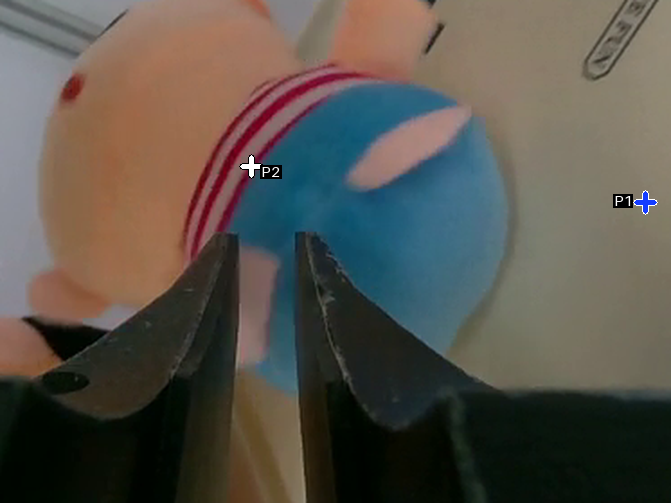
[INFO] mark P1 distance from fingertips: 9.1 cm
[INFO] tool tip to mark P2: 3.8 cm
